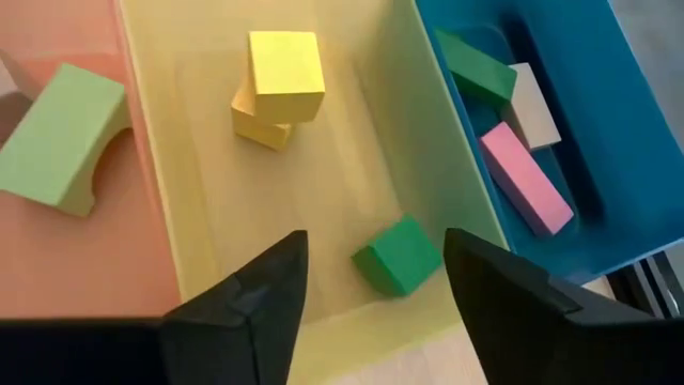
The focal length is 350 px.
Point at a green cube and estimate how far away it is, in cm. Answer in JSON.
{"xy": [398, 253], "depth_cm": 17.2}
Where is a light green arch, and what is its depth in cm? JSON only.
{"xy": [64, 133], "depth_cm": 14.6}
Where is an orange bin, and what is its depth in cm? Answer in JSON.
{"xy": [64, 267], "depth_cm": 16.0}
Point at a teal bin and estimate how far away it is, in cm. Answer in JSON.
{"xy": [599, 139], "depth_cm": 21.9}
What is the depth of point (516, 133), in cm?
23.3
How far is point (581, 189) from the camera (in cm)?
23.6
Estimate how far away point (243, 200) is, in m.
0.188
